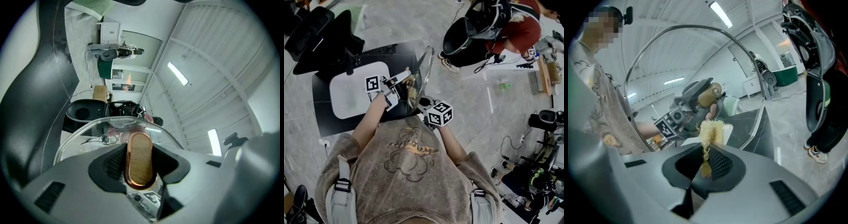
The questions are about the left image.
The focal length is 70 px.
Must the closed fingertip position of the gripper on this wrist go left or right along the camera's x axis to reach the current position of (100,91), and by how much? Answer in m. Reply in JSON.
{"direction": "left", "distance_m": 1.366}

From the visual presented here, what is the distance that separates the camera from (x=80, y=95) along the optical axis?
1217 mm

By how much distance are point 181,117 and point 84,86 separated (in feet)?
9.95

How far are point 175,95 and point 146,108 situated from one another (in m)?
2.32

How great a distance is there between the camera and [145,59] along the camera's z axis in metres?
2.80

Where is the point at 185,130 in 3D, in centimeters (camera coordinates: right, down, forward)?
(148.6, 65.7, 181.3)

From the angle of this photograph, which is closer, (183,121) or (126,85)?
(183,121)

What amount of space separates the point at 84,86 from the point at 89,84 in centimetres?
35.4

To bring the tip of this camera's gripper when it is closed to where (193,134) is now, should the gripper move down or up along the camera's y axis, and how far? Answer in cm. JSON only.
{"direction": "down", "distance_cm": 65.9}

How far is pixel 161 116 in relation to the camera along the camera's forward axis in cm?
311.6

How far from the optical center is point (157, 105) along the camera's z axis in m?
3.44

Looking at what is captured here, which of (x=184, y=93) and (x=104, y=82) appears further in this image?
(x=104, y=82)

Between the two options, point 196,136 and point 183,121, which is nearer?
point 196,136

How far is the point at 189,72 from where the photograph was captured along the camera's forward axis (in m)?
1.57

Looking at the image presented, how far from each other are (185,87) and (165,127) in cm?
185.6

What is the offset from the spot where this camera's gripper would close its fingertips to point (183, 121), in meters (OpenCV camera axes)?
(1.448, 0.315, 1.791)

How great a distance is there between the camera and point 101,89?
209.2 cm

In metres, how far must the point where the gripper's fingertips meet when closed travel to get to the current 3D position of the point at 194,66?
2.41

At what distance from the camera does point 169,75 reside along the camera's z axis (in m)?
2.43

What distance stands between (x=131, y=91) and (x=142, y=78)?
1159 mm

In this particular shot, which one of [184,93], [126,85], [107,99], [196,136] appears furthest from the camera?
[126,85]

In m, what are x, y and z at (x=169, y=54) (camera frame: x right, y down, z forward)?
(1.311, -2.436, 2.211)

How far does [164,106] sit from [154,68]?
2159mm

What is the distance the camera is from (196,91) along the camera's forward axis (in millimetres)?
1455

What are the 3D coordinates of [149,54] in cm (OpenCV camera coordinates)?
(47.8, -268.5, 259.0)

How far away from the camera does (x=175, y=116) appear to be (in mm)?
2122

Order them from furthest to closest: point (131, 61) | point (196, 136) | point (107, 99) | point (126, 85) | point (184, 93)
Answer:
1. point (126, 85)
2. point (131, 61)
3. point (107, 99)
4. point (184, 93)
5. point (196, 136)
